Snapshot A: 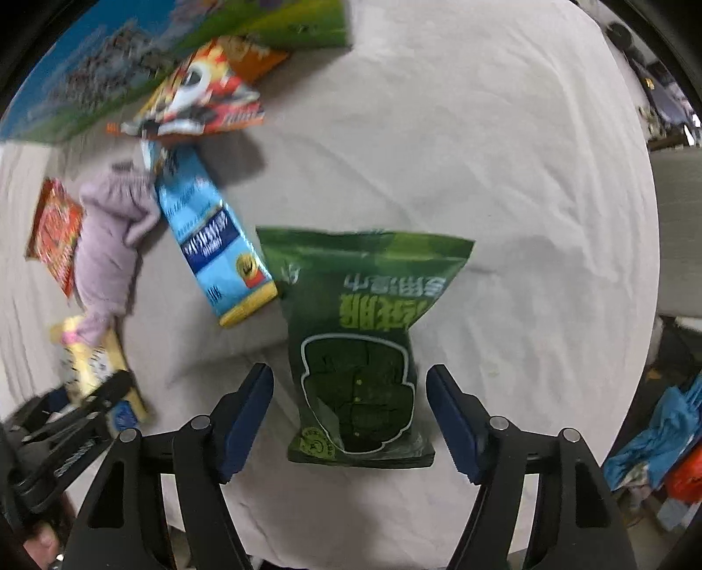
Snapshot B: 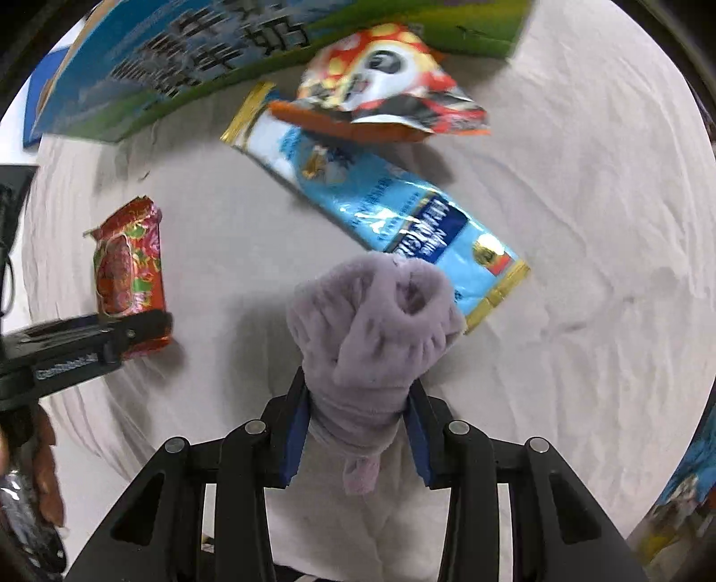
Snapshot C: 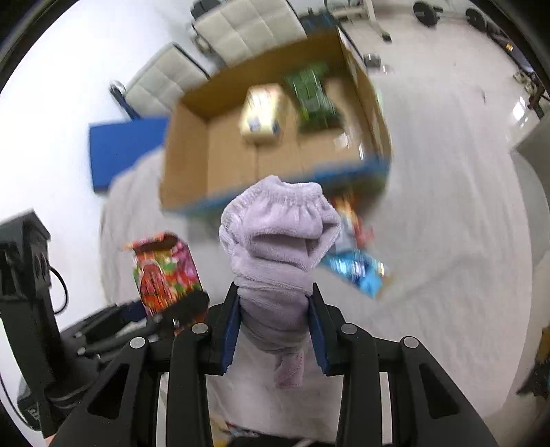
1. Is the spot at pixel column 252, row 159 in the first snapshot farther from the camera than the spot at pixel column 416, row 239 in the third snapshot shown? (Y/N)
N
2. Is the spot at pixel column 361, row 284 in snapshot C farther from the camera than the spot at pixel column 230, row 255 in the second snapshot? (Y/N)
Y
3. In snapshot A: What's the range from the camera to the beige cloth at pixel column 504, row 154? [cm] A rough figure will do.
10 centimeters
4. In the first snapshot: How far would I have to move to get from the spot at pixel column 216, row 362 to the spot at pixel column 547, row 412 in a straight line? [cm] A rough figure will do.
16 centimeters
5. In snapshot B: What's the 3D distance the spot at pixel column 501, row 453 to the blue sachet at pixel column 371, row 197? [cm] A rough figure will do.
11 centimeters
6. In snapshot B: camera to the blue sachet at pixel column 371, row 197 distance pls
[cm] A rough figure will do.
11 centimeters
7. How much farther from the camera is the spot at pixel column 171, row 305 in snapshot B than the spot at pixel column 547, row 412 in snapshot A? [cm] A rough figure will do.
5 centimeters
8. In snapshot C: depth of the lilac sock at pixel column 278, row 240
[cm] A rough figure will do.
10 centimeters
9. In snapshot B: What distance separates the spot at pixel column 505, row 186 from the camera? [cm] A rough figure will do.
10 centimeters
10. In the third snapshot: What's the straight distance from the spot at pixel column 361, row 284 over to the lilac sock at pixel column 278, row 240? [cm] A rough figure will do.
22 centimeters
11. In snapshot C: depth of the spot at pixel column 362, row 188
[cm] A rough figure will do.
28 centimeters
